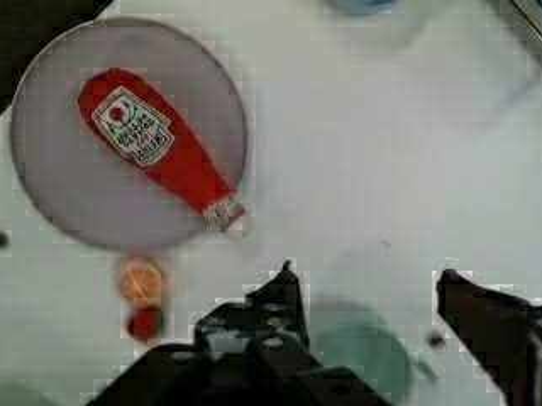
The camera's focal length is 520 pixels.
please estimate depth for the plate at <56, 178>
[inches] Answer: 20.7 in
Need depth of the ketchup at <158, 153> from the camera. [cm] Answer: 48.8 cm
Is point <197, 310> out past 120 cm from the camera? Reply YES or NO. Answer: NO
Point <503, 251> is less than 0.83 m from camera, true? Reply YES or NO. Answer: YES
